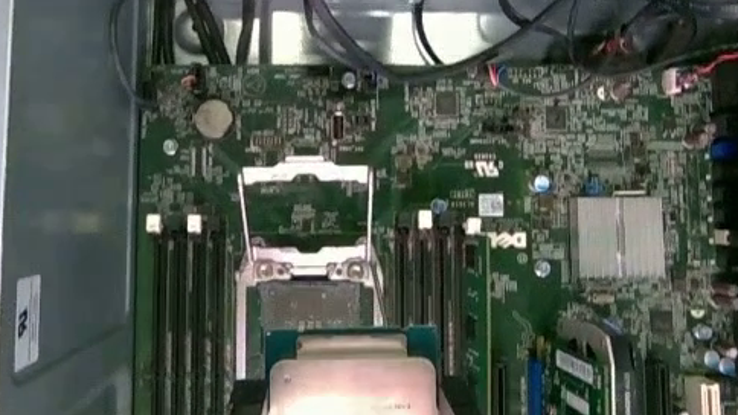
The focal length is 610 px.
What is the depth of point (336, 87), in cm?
32.3
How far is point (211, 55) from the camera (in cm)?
33.4
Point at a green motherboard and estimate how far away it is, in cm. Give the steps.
Position in the image: (490, 194)
Endpoints: (136, 263), (714, 273)
Size in the image = √((714 − 136)² + (273 − 263)²) = 578 px
True size ≈ 30.1 cm
Depth = focal length × true size ÷ size in the image = 610 × 30.1 ÷ 578 = 31.8 cm
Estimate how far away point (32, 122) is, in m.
0.21
